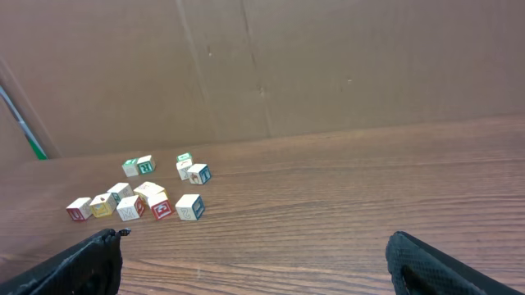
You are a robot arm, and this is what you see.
Planning a pinch grasp: is the whitish cube near column 190, row 208 narrower than the 0.03 m finger gap? No.
Say the depth of the football cube near column 79, row 211. (Unit: m) 0.479 m.
